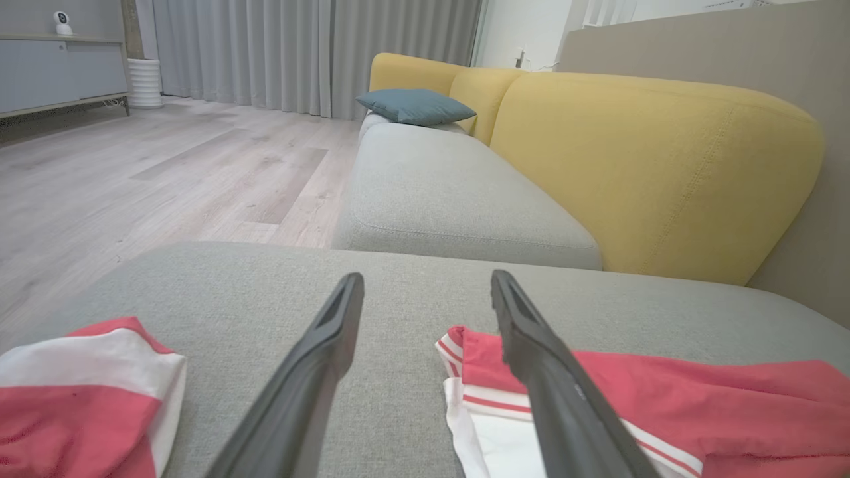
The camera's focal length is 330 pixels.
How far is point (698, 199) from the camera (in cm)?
57.2
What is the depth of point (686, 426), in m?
0.21
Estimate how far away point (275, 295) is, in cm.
32.5
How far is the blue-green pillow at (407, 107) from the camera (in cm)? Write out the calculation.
Actual size ≈ 53.9 cm
Opposite edges: (366, 107), (469, 107)
Size in pixels = 469 - 366 = 103 px
Distance from the camera = focal length * actual size / size in pixels = 330 * 53.9 / 103 = 172.7 cm
